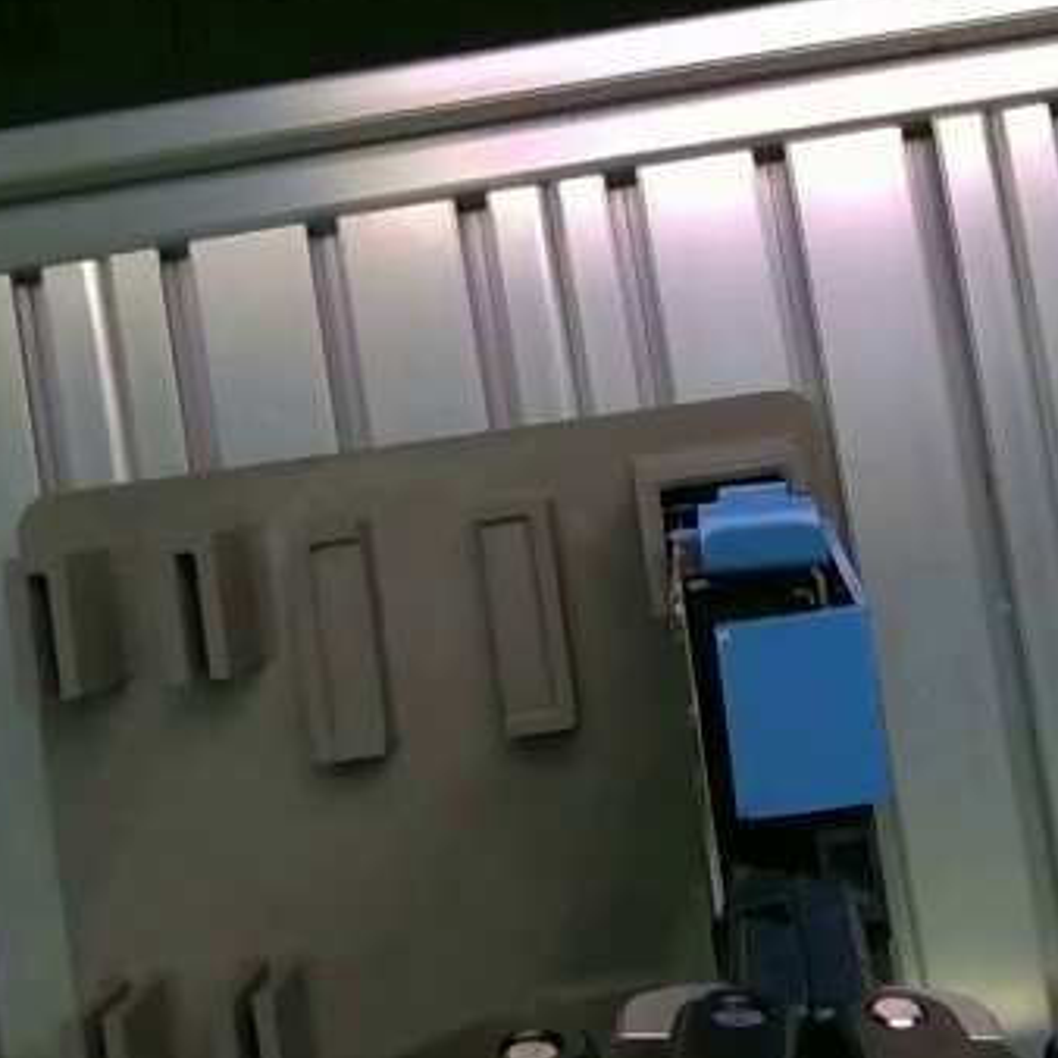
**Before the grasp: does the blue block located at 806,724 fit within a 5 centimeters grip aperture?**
yes

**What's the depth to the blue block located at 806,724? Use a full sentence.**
From the viewpoint of this photo, the blue block located at 806,724 is 16.5 centimeters away.

